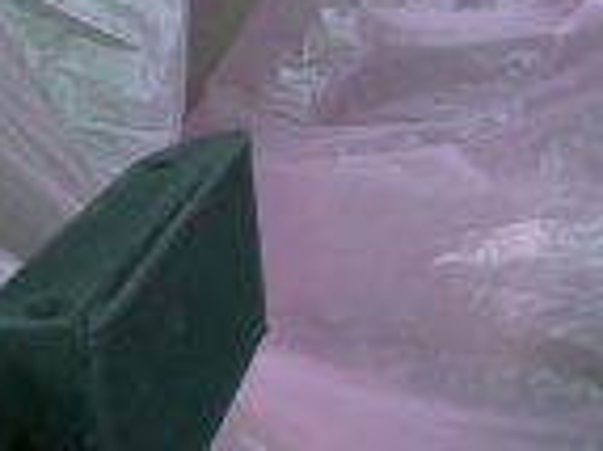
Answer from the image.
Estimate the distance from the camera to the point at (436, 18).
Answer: Roughly 21.0 cm.
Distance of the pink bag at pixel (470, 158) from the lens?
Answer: It's roughly 19.3 cm from the lens.
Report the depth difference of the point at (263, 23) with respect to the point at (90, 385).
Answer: My estimate is 16.8 cm.
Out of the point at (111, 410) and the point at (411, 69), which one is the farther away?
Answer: The point at (411, 69) is farther.
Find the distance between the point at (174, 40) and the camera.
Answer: About 18.3 cm.
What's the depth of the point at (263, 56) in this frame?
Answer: I'd say 23.2 cm.
